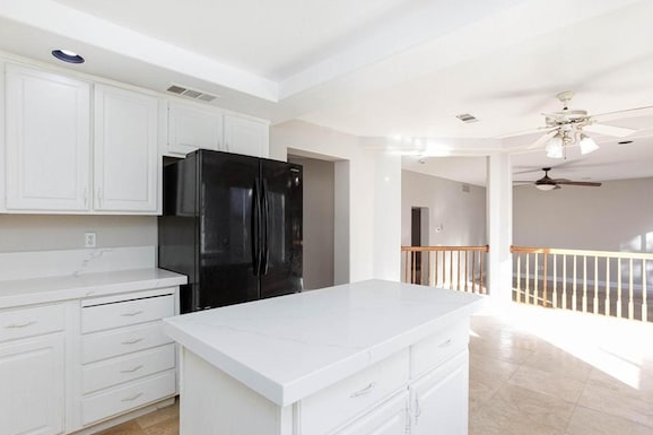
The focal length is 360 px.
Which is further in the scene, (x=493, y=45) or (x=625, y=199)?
(x=625, y=199)

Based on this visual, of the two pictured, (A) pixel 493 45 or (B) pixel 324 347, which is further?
(A) pixel 493 45

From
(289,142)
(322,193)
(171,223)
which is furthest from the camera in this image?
(322,193)

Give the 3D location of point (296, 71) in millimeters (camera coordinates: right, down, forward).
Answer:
(-225, -1080, 2647)

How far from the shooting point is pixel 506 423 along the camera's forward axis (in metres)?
2.30

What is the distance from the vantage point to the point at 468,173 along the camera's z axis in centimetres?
777

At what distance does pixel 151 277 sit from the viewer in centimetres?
236

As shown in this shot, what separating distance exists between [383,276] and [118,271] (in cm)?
334

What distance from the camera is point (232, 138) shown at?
3040 mm

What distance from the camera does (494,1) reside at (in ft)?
5.52

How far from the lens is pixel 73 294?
1.96 metres

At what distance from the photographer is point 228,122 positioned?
9.88 feet

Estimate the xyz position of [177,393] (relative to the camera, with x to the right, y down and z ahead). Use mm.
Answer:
(-1032, 1222, 2423)

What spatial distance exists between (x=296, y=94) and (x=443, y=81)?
1.21 metres

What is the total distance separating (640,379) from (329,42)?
142 inches

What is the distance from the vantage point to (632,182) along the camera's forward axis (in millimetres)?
8312

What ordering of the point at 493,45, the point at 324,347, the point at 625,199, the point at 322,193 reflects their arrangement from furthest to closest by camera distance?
the point at 625,199
the point at 322,193
the point at 493,45
the point at 324,347

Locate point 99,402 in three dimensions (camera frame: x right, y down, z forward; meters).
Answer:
(-1.34, 1.10, 2.06)

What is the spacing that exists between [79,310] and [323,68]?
2154 mm

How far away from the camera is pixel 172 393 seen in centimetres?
237

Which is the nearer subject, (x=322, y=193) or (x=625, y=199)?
(x=322, y=193)

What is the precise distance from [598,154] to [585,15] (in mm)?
5098

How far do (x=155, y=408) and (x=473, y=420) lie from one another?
212 centimetres
